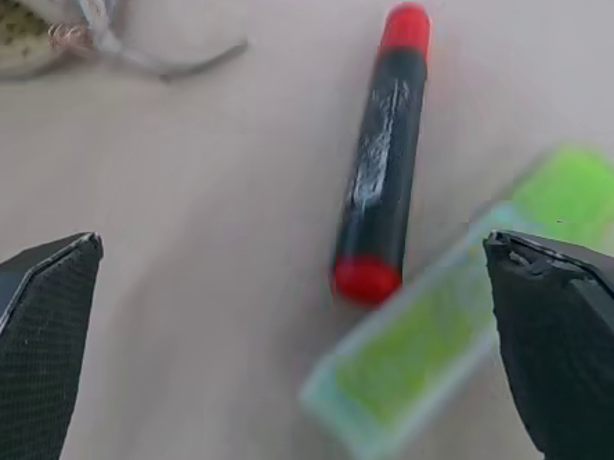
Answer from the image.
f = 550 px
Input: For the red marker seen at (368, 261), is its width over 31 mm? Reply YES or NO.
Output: NO
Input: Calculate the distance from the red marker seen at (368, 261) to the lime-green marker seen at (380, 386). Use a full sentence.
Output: From the red marker seen at (368, 261) to the lime-green marker seen at (380, 386) it is 30 mm.
